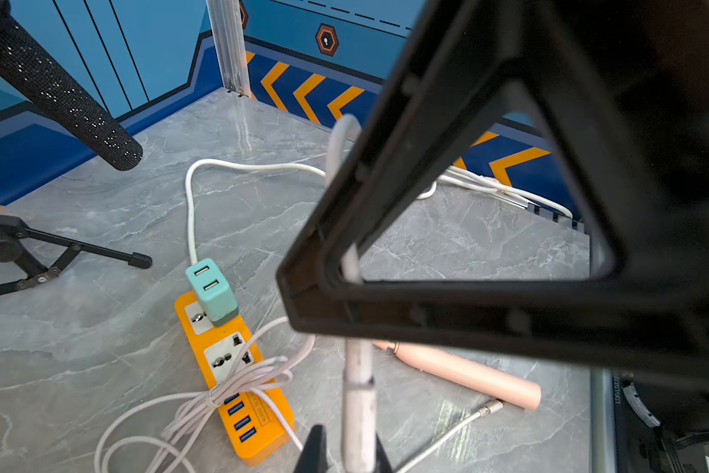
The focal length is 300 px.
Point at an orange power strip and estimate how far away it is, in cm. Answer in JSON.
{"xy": [251, 425], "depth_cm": 24.1}
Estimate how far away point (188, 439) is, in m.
0.258
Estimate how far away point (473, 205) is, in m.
0.471
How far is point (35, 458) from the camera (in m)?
0.241
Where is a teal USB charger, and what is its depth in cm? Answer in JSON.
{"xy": [209, 284], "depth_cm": 26.0}
